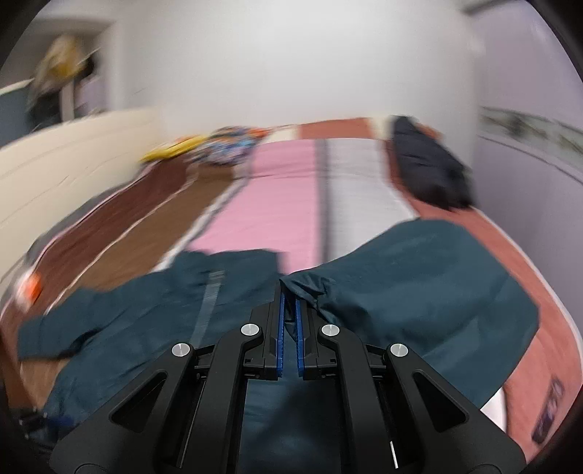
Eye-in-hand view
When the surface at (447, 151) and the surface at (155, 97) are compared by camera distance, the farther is the surface at (155, 97).
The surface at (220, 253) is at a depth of 48.5 cm.
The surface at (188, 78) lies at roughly 125.1 cm from the camera.
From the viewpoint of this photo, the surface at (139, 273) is 45.8 cm away.
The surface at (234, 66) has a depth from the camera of 119.2 cm.
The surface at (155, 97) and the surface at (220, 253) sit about 172.4 cm from each other.
